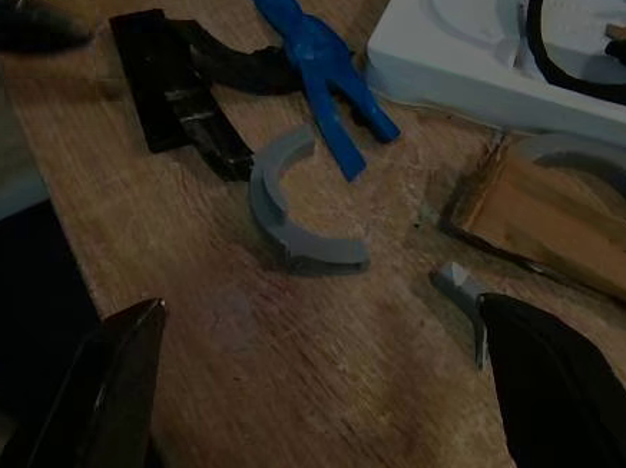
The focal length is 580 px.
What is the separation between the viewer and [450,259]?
0.696ft

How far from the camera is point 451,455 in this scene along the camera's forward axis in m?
0.175

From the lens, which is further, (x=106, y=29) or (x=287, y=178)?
(x=106, y=29)

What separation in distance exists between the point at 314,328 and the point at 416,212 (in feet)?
0.203

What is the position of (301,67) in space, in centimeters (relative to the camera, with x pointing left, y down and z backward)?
(0.5, -7.3, -25.5)

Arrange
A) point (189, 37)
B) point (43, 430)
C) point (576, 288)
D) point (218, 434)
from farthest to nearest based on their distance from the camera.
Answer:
point (189, 37) > point (576, 288) > point (218, 434) > point (43, 430)

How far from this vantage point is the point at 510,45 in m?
0.250

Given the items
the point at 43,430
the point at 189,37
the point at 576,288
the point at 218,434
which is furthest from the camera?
the point at 189,37

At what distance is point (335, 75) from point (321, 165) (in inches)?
1.86

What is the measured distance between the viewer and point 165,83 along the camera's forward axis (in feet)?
0.788

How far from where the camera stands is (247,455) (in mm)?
173

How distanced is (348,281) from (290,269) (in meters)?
0.021

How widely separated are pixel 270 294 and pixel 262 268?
1.1 centimetres

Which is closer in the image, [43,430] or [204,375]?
[43,430]

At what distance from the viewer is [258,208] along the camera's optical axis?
0.211 m

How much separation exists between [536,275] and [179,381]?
128 mm

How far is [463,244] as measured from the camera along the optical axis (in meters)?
0.216

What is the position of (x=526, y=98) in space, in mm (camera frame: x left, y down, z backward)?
(-84, -54, -234)

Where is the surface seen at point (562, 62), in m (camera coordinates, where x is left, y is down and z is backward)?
(-0.103, -0.072, -0.247)

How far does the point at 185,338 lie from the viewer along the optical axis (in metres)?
0.192

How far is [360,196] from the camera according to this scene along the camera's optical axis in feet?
0.741

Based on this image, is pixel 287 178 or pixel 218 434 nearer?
pixel 218 434

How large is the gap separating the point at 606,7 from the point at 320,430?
0.223m
